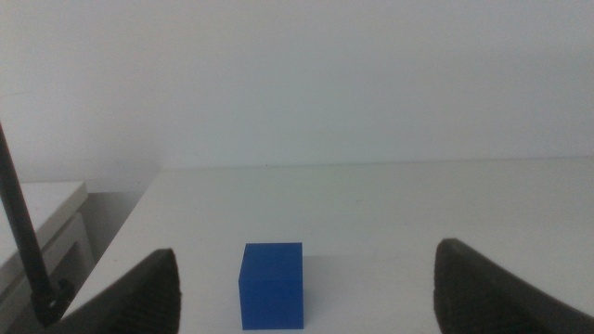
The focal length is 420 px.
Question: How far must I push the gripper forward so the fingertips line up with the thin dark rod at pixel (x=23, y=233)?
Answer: 25.9cm.

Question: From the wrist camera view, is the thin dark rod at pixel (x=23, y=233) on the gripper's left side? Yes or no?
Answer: Yes.

